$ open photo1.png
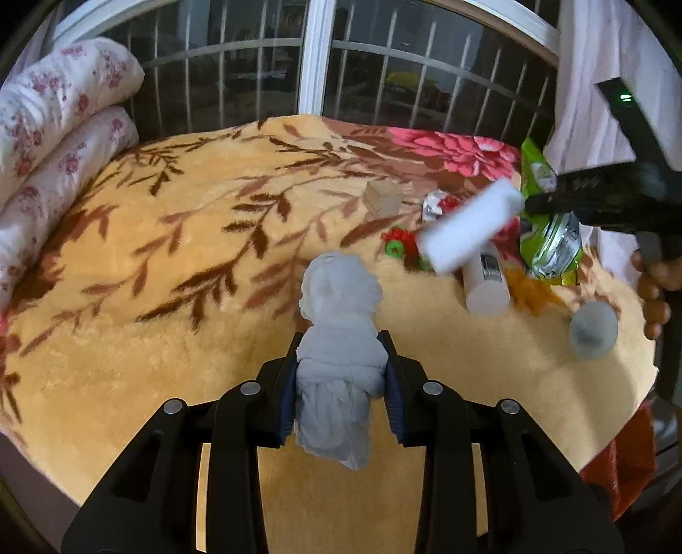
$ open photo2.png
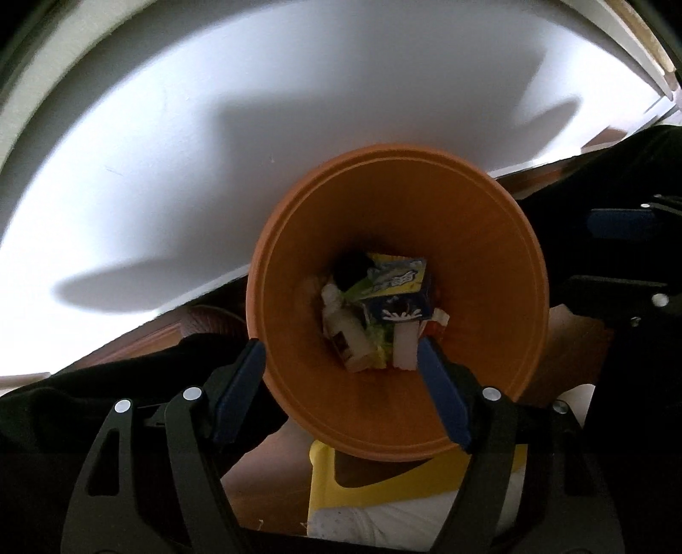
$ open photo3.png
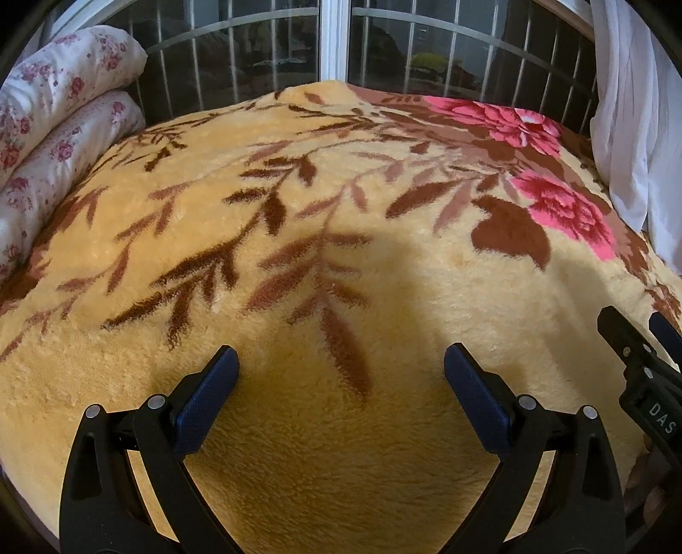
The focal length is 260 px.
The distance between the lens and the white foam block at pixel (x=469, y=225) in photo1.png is 18.7 centimetres.
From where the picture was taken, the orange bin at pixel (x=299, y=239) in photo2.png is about 22.1 centimetres away.
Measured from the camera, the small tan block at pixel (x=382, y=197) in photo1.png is 29.8 centimetres away.
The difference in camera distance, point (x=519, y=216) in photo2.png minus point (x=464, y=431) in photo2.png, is 11.2 centimetres.
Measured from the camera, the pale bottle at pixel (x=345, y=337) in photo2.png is 34.2 centimetres away.
